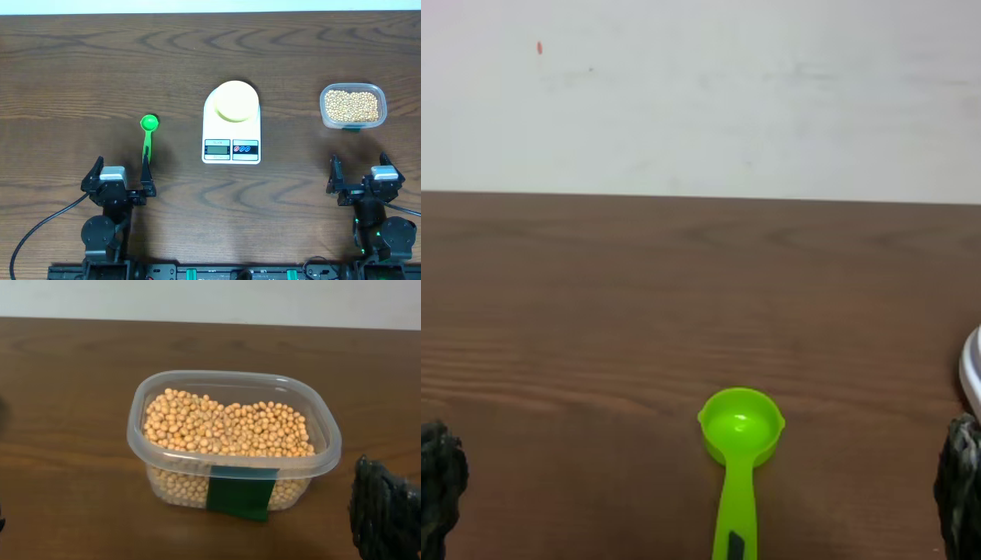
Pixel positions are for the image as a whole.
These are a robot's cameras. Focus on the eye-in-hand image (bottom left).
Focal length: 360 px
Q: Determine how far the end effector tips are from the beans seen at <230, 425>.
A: Approx. 21.9 cm
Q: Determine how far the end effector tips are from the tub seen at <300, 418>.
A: Approx. 24.9 cm
